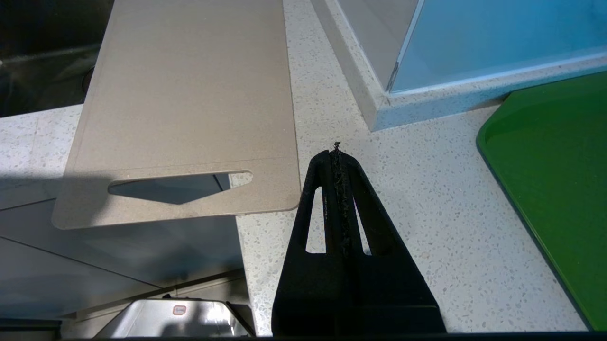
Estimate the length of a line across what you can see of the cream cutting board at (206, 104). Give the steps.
Actual span ≈ 25.4 cm
Edges: (81, 115), (291, 97)
Apparent span = √((291 − 81)² + (115 − 97)²) = 211 px
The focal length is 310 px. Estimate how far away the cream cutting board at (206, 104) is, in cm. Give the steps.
Depth = focal length × actual span ÷ apparent span = 310 × 25.4 ÷ 211 = 37.3 cm
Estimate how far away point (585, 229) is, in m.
0.313
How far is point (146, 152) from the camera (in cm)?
34.3
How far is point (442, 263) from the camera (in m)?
0.298
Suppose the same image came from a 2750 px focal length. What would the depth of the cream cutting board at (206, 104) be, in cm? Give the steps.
Depth = focal length × actual span ÷ apparent span = 2750 × 25.4 ÷ 211 = 331.0 cm
